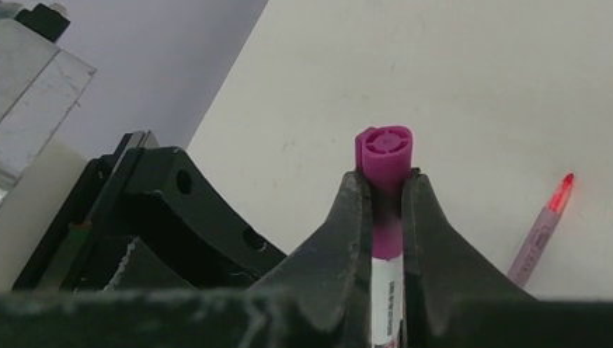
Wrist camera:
Can you tell if the surface at (80, 42) is closer to the camera than the surface at (606, 246)?
a. No b. Yes
-> a. No
I'm wondering how far the surface at (497, 145) is from the surface at (361, 239).
a. 60.2 cm b. 32.1 cm
-> b. 32.1 cm
distance from the surface at (272, 173) to the surface at (218, 198)?
a. 55.6 cm b. 23.1 cm c. 35.8 cm d. 86.2 cm
-> c. 35.8 cm
need distance the surface at (549, 104) to the surface at (606, 246)
a. 5.2 cm b. 10.4 cm
-> b. 10.4 cm
From the camera, how far is the surface at (272, 173)?
a. 86.9 cm b. 36.5 cm c. 56.3 cm
-> c. 56.3 cm
